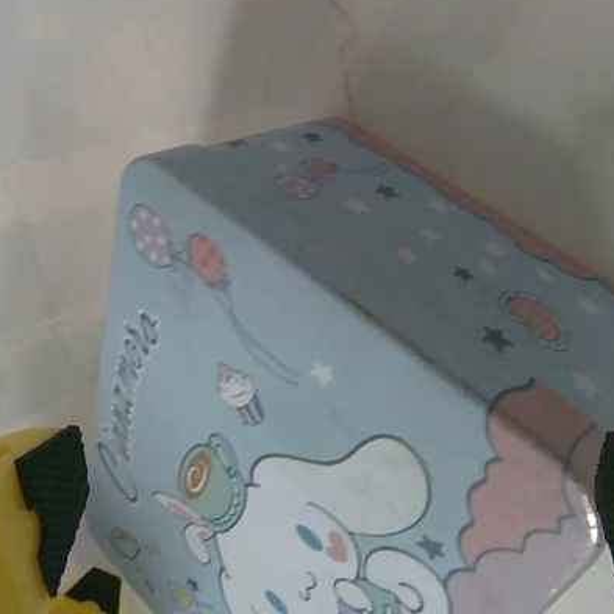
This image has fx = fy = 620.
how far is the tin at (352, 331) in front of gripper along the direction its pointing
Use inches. 1.3 in
